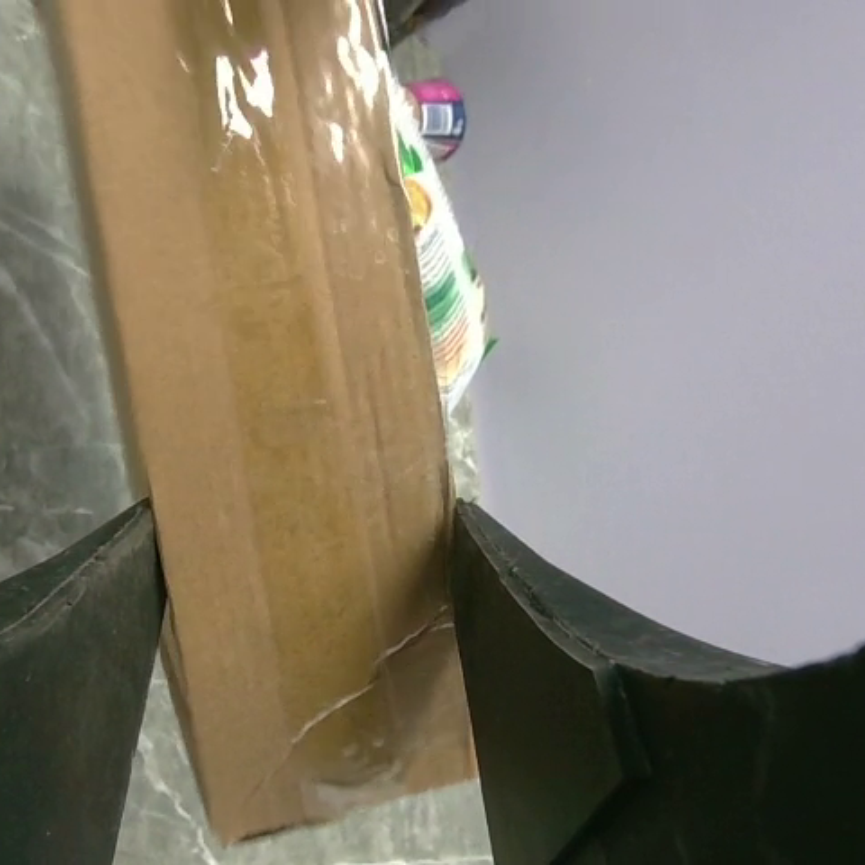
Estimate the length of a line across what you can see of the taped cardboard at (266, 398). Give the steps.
True span ≈ 6.2 cm
Endpoints: (122, 424), (431, 370)
Span in the image = √((431 - 122)² + (424 - 370)²) = 314 px
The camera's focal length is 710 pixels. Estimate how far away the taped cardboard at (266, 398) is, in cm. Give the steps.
Distance from the camera = focal length × true span / span in the image = 710 × 6.2 / 314 = 14.0 cm
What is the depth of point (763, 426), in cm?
51.1
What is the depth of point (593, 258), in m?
0.61
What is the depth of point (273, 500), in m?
0.14
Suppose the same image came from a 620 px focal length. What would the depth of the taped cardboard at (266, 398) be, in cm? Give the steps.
Distance from the camera = focal length × true span / span in the image = 620 × 6.2 / 314 = 12.2 cm
